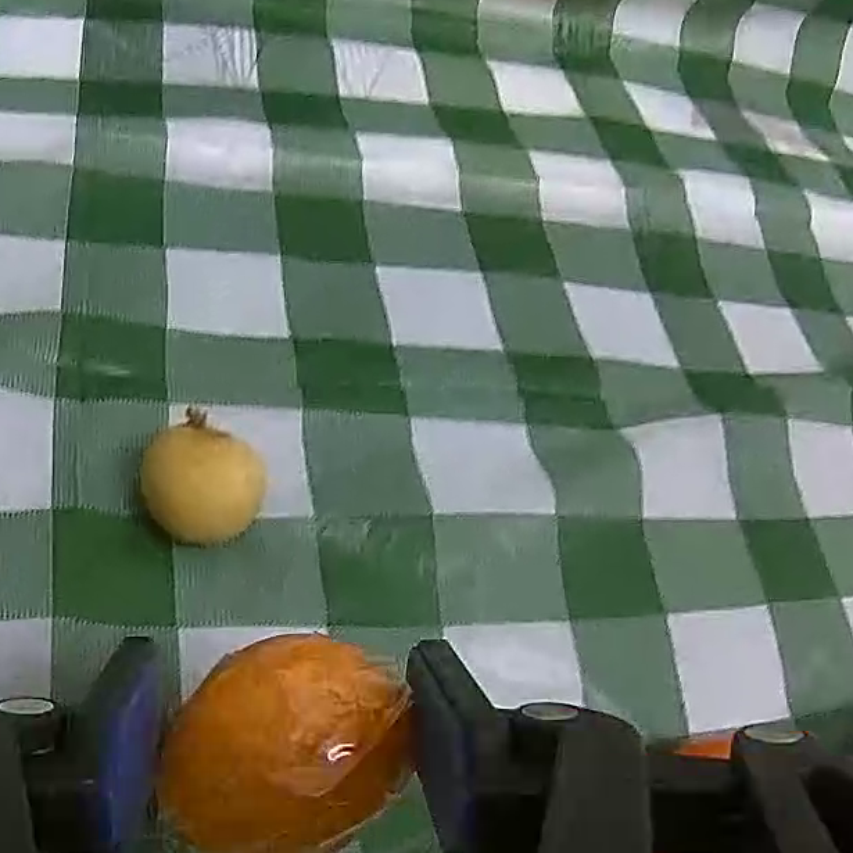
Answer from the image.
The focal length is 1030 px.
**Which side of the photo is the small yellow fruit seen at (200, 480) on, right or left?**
left

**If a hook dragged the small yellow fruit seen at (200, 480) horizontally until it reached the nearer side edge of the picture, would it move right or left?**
left

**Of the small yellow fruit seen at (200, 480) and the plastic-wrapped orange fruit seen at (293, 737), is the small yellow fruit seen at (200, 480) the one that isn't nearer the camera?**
yes

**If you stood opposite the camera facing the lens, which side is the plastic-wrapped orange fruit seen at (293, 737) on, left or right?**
right

